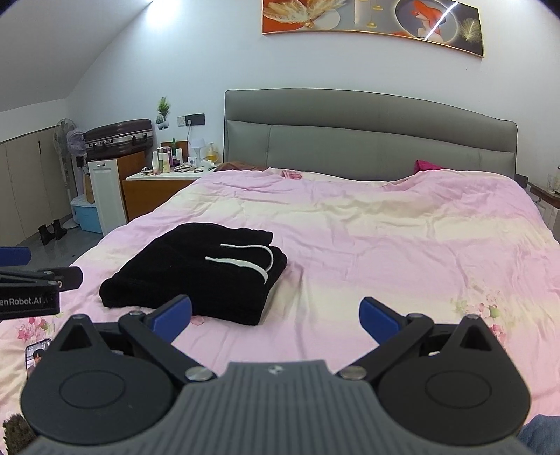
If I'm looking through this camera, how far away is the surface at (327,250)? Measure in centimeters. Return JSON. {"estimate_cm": 67.7}
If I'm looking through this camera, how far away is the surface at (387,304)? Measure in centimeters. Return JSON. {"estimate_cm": 48.3}
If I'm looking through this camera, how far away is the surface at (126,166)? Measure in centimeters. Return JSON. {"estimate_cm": 168.5}
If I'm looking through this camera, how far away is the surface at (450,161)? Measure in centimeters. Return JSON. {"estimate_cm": 116.4}
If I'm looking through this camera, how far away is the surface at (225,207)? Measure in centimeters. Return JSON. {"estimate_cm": 93.6}
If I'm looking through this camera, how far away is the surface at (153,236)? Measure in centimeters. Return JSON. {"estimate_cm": 70.5}
